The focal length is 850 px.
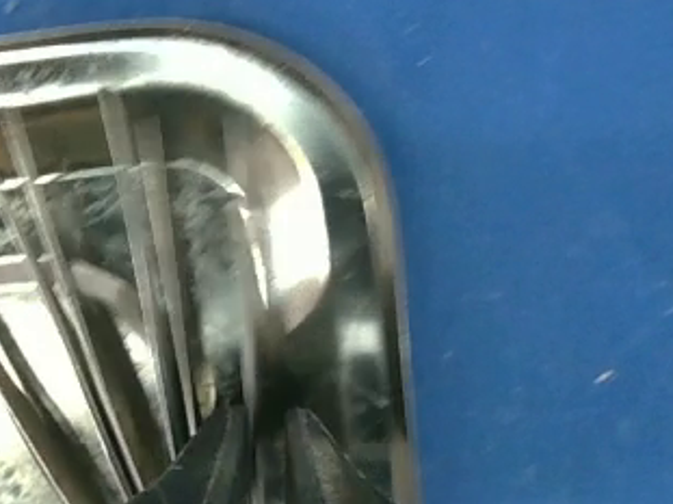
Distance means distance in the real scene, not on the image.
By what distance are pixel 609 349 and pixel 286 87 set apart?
0.231ft

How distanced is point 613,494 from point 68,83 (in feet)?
0.39

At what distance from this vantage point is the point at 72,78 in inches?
4.95

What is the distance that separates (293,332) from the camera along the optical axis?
5.51 inches

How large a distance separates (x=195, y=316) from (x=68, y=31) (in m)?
0.05

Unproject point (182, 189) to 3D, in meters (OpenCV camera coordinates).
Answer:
(-0.024, -0.010, 0.134)

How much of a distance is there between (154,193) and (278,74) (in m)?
0.03

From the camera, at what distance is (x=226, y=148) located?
0.13 meters

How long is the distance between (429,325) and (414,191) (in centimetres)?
2.3

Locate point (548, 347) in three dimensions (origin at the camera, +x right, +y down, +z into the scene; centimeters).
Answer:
(3.6, 1.6, 14.7)

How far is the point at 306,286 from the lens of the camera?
0.14 m

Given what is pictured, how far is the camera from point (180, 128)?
0.13 metres

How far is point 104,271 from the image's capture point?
0.448ft

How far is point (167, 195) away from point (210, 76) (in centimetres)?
2.0

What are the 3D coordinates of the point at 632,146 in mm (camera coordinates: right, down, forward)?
(46, -16, 139)

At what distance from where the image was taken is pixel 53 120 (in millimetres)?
128

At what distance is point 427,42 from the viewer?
132mm

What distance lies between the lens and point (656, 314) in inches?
5.79
